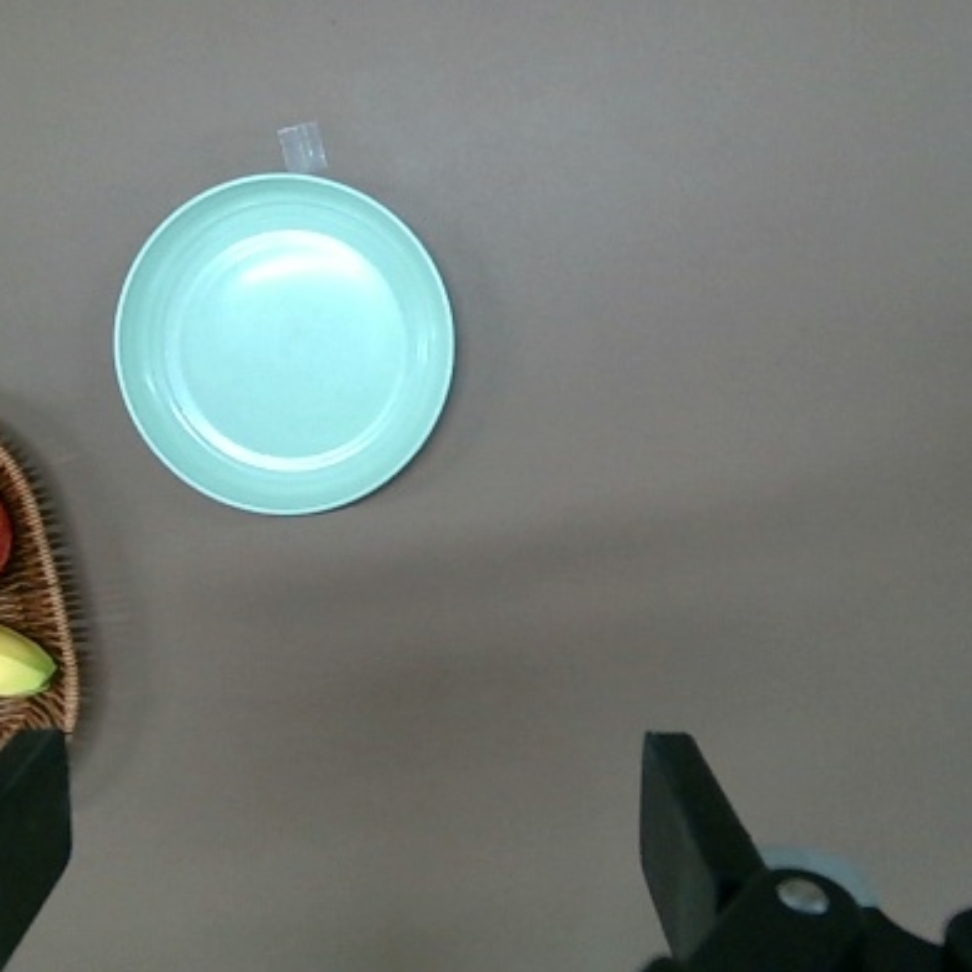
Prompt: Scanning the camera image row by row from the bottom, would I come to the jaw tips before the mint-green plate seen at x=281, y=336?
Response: yes

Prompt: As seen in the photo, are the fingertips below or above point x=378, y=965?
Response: above

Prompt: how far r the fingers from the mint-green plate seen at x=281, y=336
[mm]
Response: 432 mm

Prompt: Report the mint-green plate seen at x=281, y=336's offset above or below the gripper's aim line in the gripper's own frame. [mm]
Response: up by 55 mm

